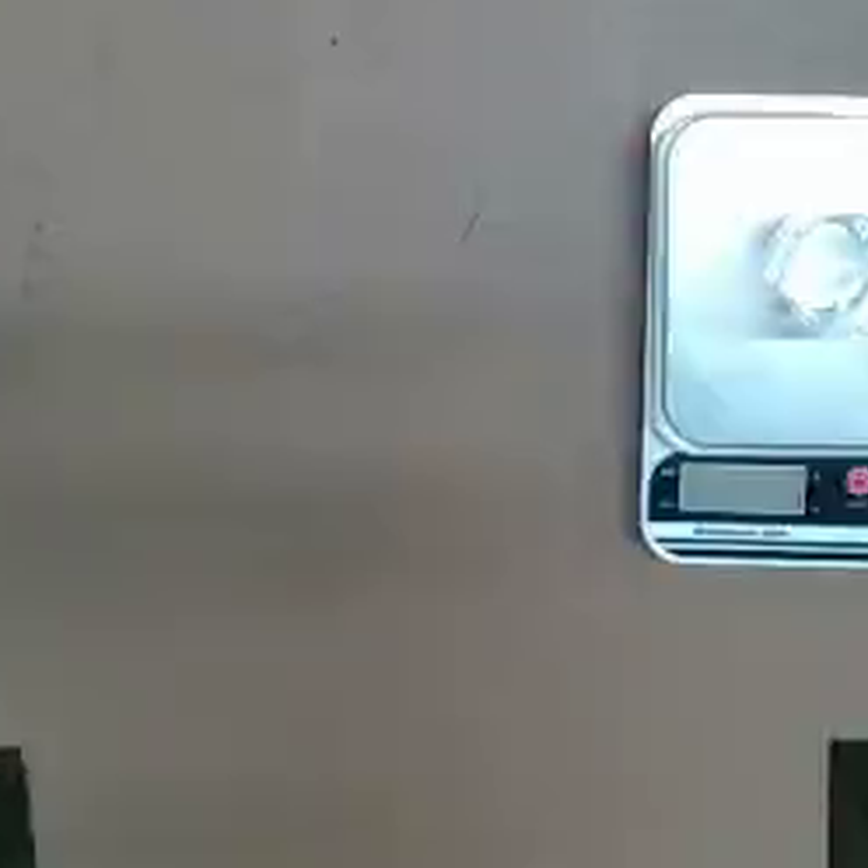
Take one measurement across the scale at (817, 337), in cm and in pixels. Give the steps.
Physical span: about 20.1 cm
Opposite edges: (813, 563), (825, 98)
Apparent span = sqrt((825 - 813)^2 + (563 - 98)^2) = 465 px
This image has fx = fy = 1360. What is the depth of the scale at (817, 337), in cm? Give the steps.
Distance from the camera = focal length * physical span / apparent span = 1360 * 20.1 / 465 = 58.8 cm
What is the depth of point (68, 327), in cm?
60.1
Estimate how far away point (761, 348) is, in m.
0.568
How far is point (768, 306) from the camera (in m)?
0.565
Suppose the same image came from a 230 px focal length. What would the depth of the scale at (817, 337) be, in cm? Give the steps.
Distance from the camera = focal length * physical span / apparent span = 230 * 20.1 / 465 = 9.9 cm
